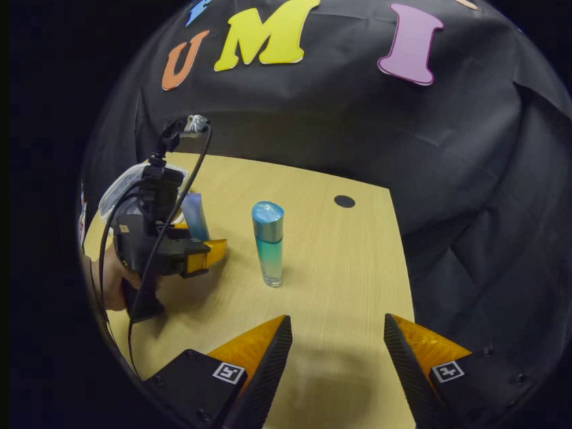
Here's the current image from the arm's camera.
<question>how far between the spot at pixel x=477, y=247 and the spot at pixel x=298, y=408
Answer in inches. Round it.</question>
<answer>32in</answer>
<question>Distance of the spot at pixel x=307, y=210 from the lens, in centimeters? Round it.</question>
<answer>54cm</answer>
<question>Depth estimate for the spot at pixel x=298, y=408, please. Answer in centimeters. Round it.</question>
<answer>17cm</answer>
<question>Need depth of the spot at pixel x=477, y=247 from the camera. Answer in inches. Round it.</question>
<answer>23in</answer>
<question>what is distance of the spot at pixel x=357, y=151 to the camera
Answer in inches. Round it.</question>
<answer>26in</answer>
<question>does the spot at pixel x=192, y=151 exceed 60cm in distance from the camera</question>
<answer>yes</answer>
